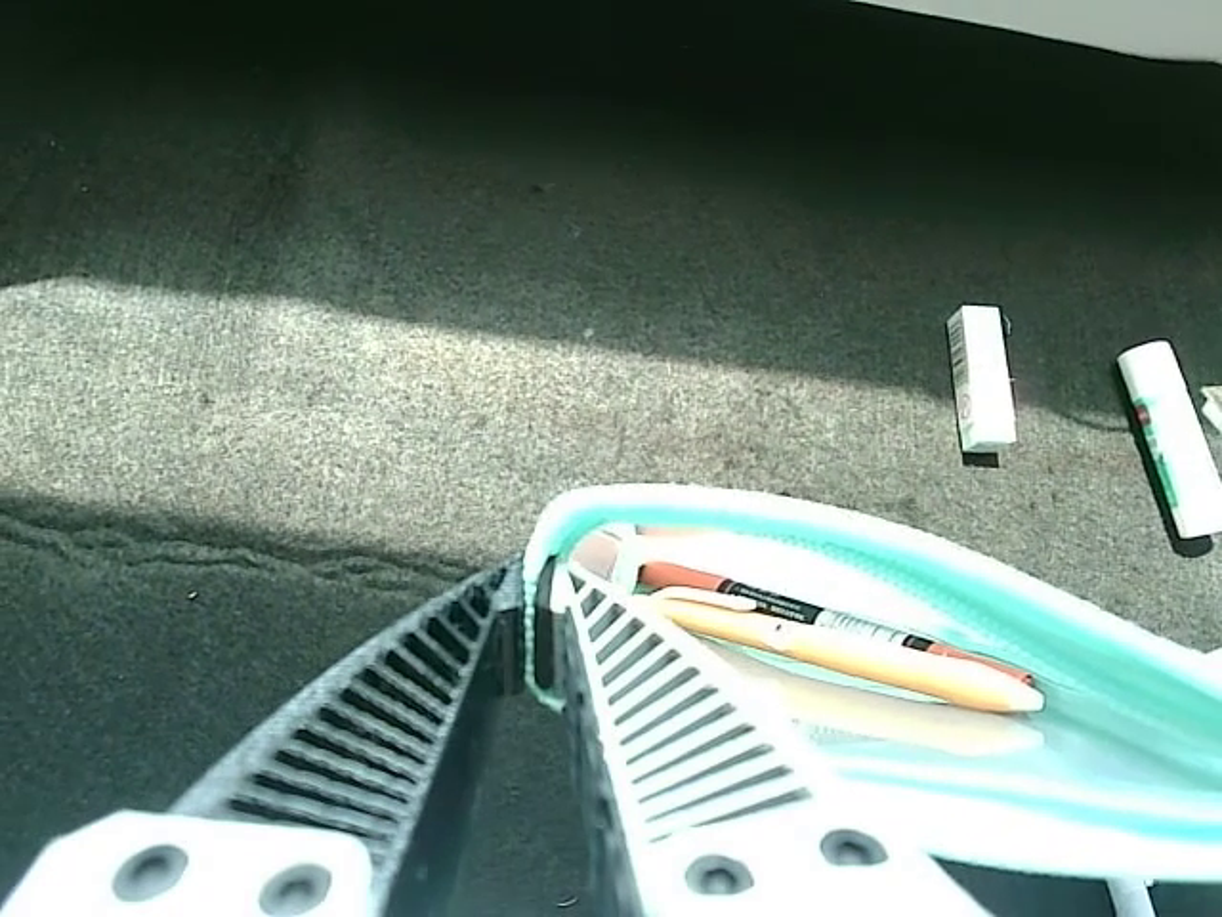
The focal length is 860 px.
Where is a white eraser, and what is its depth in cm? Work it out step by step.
Position in the image: (980, 379)
Opposite edges: (975, 303), (988, 458)
Size in pixels = √((988 − 975)² + (458 − 303)²) = 156 px
Real size ≈ 6.2 cm
Depth = focal length × real size / size in pixels = 860 × 6.2 / 156 = 34.2 cm
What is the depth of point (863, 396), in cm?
33.9
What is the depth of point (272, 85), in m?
0.36
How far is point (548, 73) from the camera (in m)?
0.37
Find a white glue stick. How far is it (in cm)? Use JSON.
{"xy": [1169, 434], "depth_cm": 33.6}
